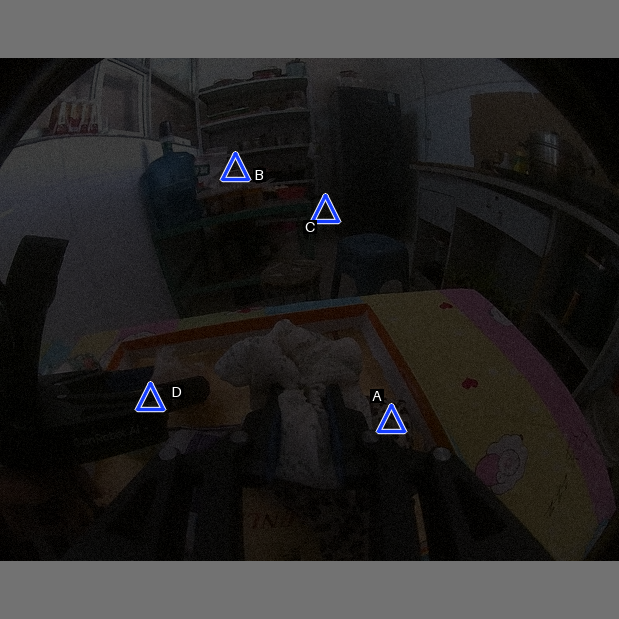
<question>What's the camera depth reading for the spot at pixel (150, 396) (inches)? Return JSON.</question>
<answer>{"value_in": 4.2}</answer>
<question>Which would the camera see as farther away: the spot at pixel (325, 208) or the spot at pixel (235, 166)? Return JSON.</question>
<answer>{"value": "spot at pixel (325, 208)"}</answer>
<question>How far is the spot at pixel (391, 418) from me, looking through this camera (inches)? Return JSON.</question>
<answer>{"value_in": 4.5}</answer>
